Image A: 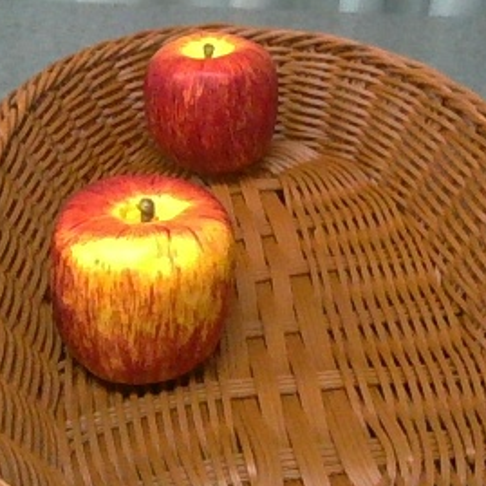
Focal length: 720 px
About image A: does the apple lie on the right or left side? Left
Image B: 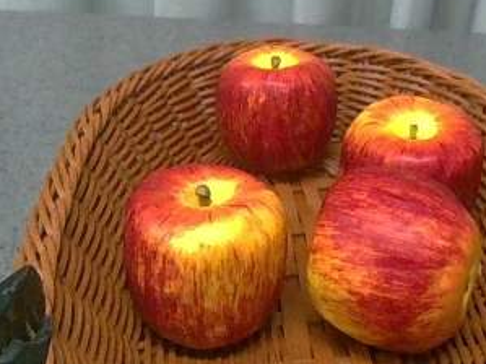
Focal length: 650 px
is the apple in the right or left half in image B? Right
